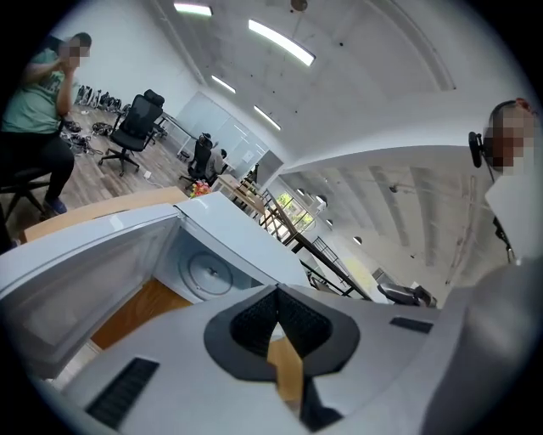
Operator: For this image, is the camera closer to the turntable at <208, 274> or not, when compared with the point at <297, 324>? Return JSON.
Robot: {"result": false}
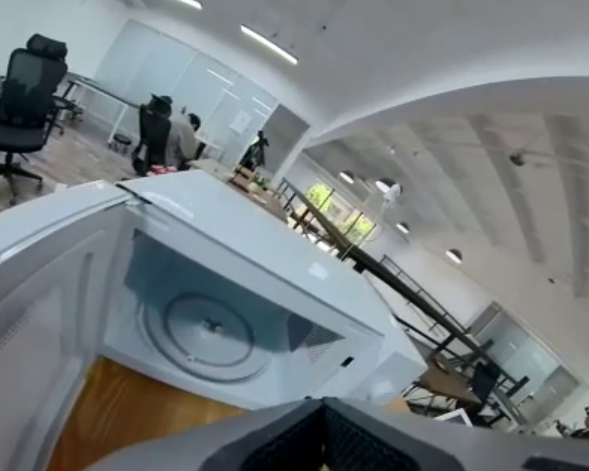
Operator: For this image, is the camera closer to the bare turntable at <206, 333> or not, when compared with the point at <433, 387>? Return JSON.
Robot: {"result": true}
